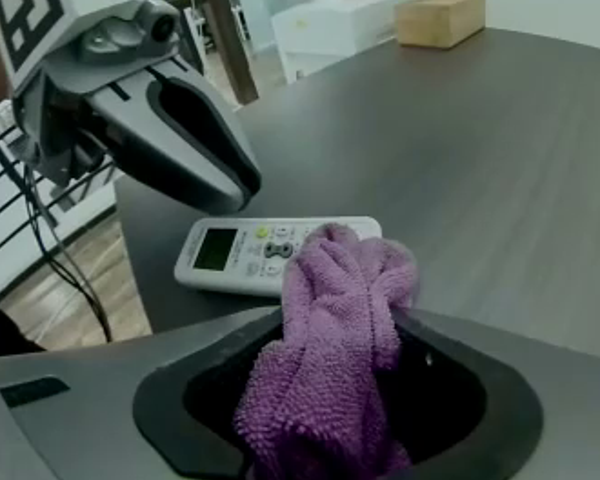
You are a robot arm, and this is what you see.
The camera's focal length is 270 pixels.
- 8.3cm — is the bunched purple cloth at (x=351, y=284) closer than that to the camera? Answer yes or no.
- No.
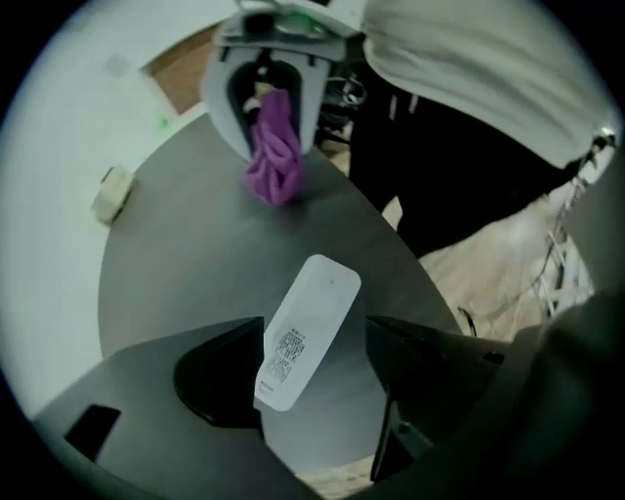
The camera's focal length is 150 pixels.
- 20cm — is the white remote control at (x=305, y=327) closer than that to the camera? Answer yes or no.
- Yes.
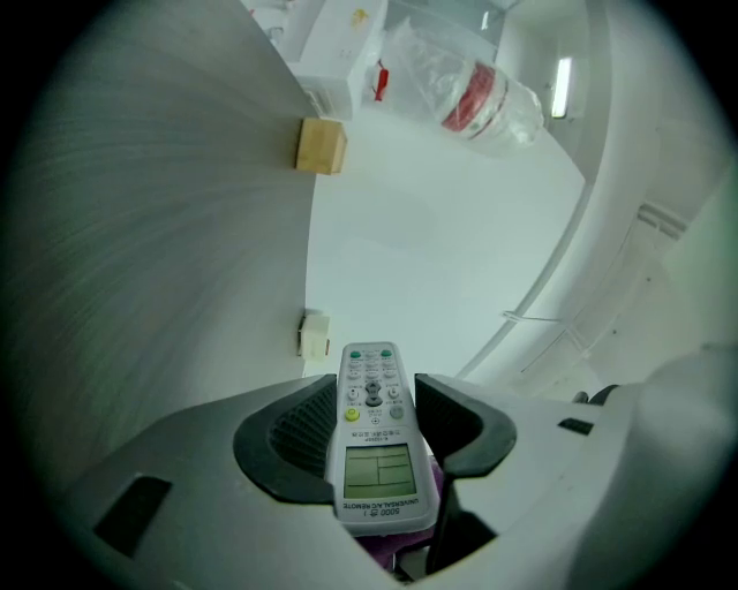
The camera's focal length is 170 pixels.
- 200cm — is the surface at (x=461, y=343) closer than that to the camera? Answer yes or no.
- Yes.
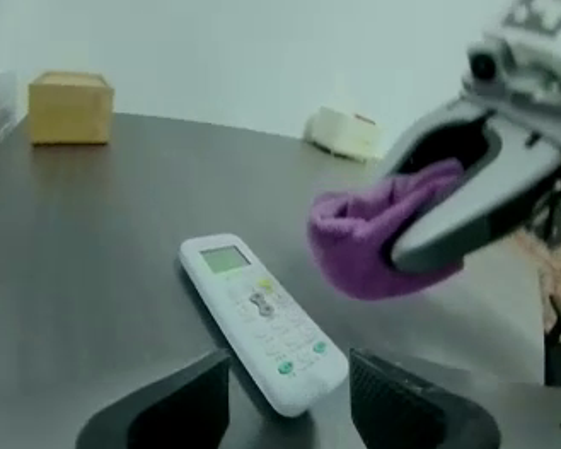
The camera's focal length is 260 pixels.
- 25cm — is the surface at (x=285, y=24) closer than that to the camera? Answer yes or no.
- No.
